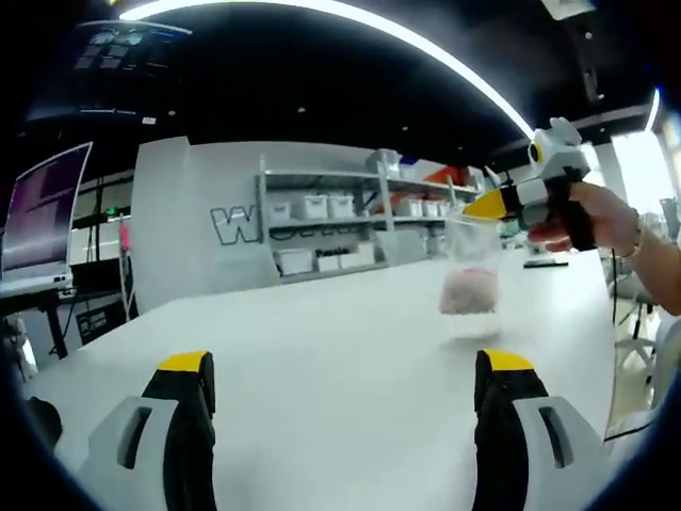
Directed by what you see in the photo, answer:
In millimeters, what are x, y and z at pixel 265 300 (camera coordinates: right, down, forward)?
(-259, 155, 744)

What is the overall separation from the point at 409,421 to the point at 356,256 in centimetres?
304.4

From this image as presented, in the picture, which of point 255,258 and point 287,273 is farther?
point 287,273

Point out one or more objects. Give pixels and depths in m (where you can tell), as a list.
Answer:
- shelves (340,222): 2.807 m
- clear bag (472,272)

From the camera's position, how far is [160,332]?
371 millimetres

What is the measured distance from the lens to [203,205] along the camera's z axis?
8.679 ft

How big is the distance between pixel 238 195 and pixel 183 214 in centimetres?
84.1

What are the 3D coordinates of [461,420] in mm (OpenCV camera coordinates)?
(79, 109, 102)

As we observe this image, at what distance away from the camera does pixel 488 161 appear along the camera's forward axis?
509.5 cm

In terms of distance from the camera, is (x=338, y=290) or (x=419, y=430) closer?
(x=419, y=430)

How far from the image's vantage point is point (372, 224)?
3.666 m

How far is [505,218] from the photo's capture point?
18.6 cm

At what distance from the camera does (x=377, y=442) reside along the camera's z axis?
104 millimetres

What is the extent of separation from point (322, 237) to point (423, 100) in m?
2.843

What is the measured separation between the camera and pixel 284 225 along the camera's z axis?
254.4 centimetres

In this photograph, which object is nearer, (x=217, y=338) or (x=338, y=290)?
(x=217, y=338)

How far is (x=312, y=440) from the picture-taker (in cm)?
11.1

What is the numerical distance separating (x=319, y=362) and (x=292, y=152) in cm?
362.4
